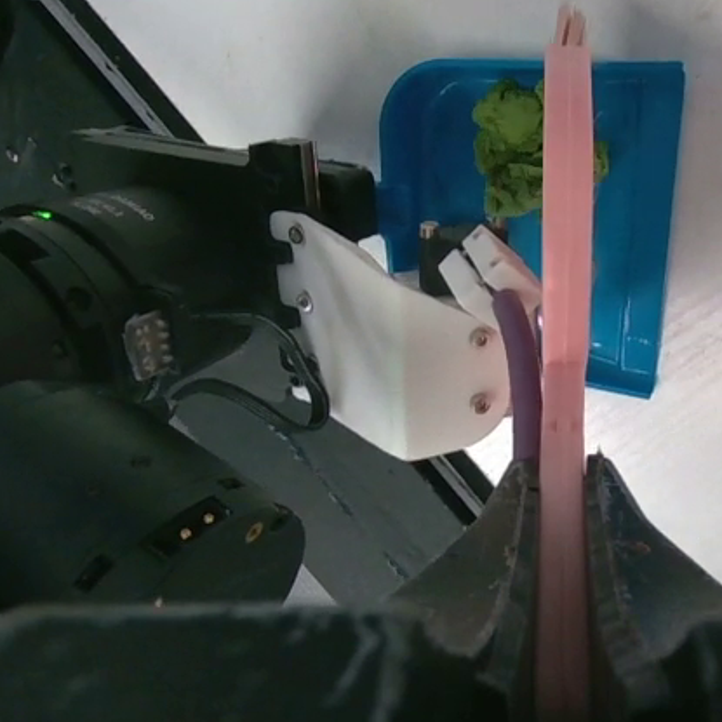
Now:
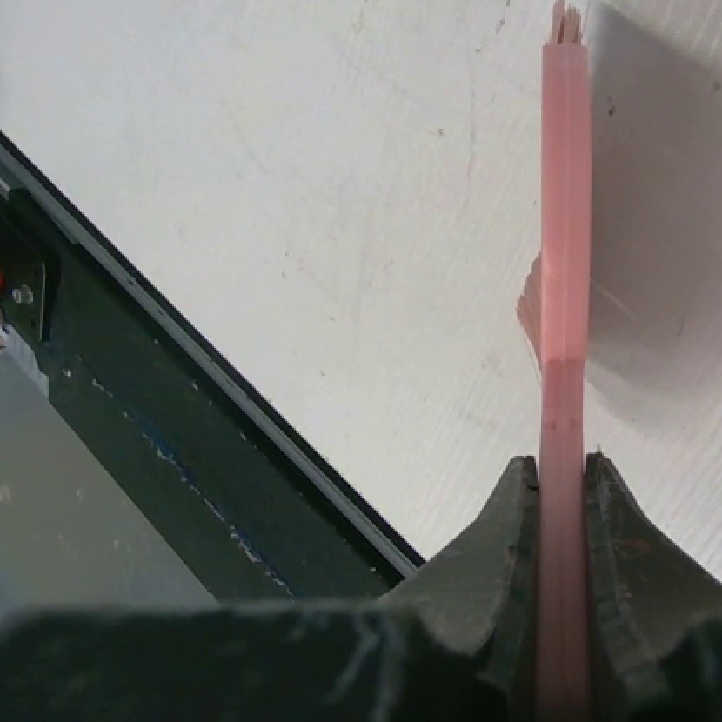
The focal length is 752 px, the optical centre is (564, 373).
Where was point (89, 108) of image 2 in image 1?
out of view
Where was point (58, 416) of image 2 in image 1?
out of view
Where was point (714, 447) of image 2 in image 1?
out of view
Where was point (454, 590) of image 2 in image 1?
on the gripper
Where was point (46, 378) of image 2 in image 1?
out of view
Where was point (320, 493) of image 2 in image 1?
hidden
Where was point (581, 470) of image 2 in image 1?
on the gripper
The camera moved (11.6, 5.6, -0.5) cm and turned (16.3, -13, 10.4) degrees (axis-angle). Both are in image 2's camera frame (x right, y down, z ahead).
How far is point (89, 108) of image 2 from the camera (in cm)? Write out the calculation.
Match in image 1: out of view, so can't triangulate
Depth ≈ 40.1 cm
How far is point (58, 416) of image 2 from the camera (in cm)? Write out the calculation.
Match in image 1: out of view, so can't triangulate
Depth ≈ 51.7 cm
